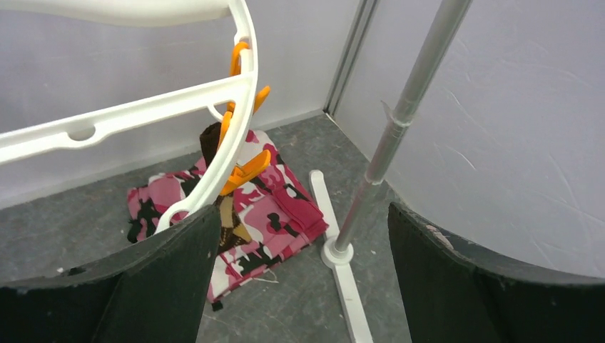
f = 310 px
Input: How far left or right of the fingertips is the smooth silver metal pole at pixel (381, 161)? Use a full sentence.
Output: The arm's lateral step to align the jaws with the smooth silver metal pole at pixel (381, 161) is 8.8 cm right.
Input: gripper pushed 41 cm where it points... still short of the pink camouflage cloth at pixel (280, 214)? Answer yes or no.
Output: no
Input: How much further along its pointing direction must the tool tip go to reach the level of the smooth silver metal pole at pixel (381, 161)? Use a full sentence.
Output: The gripper's remaining advance to be level with the smooth silver metal pole at pixel (381, 161) is 15.4 cm.
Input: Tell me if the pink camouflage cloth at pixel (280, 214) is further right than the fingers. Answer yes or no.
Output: no
